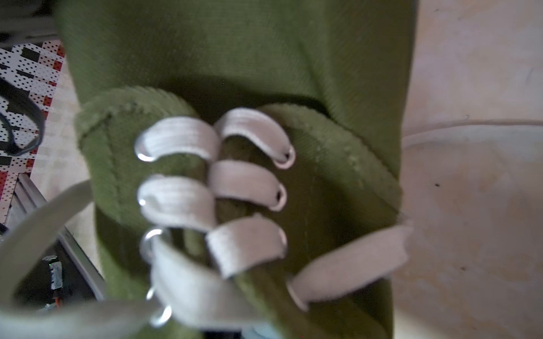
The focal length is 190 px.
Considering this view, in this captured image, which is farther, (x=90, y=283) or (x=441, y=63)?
(x=90, y=283)

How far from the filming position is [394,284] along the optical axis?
0.120 meters

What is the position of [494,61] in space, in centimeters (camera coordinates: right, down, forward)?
(13.1, -5.8, 11.2)

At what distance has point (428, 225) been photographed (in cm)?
11.7

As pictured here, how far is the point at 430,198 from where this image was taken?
11.8cm

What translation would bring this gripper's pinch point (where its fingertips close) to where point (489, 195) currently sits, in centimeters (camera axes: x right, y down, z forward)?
(12.1, -3.5, 1.2)

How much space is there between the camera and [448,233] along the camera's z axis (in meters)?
0.112

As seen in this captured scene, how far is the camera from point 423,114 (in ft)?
0.405

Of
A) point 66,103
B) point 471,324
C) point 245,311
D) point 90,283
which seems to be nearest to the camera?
point 245,311

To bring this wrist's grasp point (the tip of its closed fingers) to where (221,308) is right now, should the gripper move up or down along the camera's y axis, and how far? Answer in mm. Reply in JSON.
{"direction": "up", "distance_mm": 19}

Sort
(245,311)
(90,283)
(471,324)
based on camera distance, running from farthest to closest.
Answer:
(90,283) > (471,324) > (245,311)

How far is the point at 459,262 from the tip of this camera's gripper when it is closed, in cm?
10.7

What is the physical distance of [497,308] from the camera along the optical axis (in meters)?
0.101

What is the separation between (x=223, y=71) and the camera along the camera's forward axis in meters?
0.060

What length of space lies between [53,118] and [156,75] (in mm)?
538

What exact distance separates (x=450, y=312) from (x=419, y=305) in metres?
0.014

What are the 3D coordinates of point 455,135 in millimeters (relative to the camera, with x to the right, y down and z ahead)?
(111, -18, 116)

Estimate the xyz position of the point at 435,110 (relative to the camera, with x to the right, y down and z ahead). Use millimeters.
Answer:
(104, -34, 121)

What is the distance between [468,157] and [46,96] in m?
0.697

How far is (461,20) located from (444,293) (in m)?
0.157

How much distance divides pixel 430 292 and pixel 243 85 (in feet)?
0.488

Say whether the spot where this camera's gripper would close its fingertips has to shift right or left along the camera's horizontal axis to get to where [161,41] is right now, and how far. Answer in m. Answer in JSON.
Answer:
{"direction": "left", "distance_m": 0.034}

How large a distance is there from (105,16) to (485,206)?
0.606 ft

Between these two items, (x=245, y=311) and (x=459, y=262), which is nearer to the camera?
(x=245, y=311)

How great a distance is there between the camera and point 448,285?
0.110 meters

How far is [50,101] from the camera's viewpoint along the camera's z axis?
409 millimetres
